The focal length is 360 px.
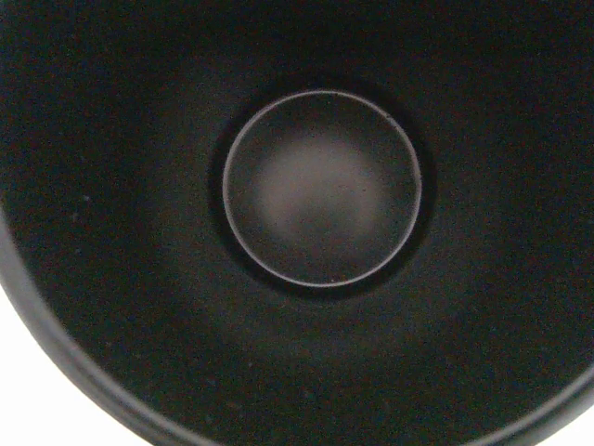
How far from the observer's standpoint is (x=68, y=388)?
0.163m

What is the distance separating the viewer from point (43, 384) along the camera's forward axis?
0.163 metres

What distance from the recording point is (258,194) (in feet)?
0.305

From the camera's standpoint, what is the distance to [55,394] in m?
0.163
